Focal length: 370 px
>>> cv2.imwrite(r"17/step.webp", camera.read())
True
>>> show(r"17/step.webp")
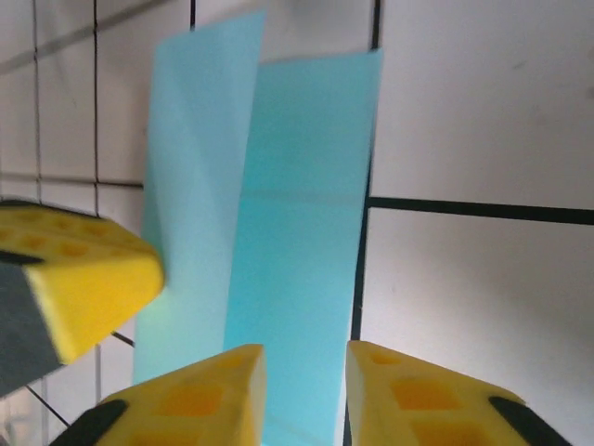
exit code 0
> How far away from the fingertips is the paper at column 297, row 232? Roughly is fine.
7 centimeters.
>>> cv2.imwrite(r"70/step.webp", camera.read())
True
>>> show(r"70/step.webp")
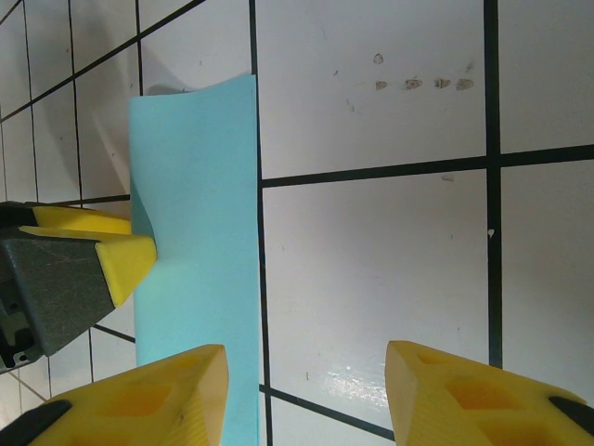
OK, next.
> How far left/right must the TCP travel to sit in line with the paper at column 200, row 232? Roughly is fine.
Left: 6 centimeters.
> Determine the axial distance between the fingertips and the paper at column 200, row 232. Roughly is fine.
11 centimeters.
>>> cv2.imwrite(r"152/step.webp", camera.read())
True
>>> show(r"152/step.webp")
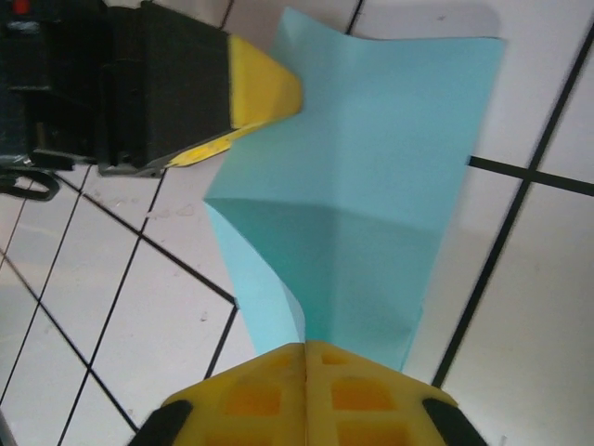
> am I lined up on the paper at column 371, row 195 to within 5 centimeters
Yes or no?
Yes.
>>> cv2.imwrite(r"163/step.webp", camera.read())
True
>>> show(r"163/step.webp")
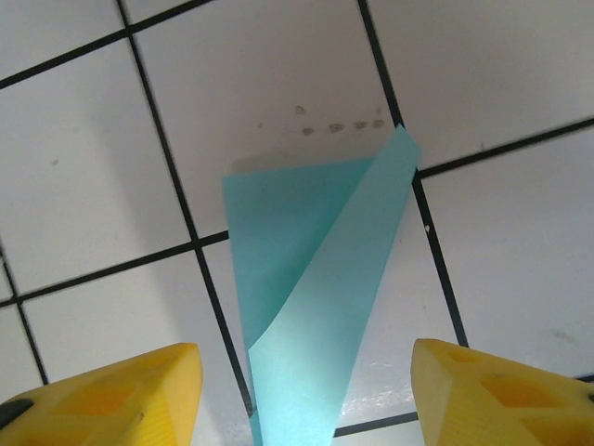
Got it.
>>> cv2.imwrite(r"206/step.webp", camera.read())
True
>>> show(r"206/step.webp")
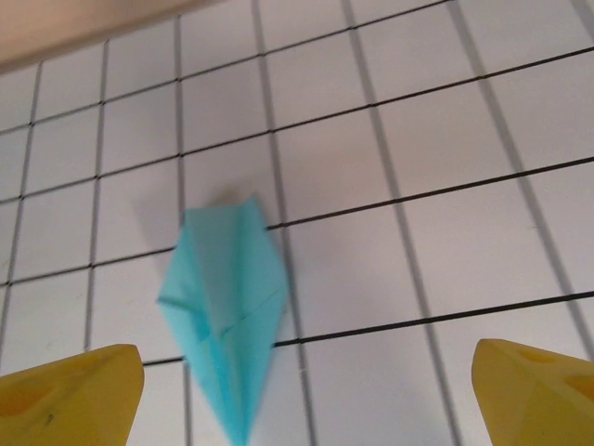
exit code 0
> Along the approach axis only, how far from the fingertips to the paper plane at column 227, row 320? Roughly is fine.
16 centimeters.
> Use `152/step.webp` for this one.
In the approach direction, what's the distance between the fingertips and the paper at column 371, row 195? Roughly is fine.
8 centimeters.
